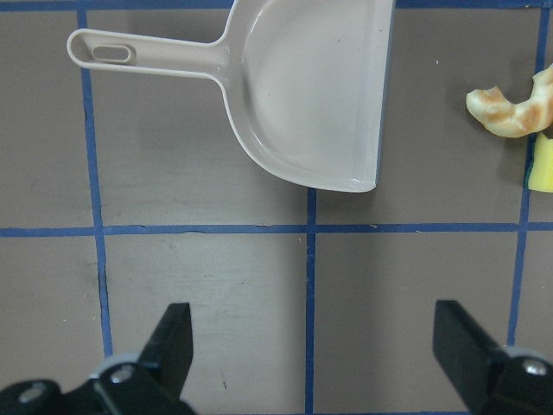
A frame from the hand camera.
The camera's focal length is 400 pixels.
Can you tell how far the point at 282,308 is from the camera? 47.0 cm from the camera.
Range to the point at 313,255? Depth: 46.0 cm.
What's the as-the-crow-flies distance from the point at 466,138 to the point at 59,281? I get 48.5 cm.
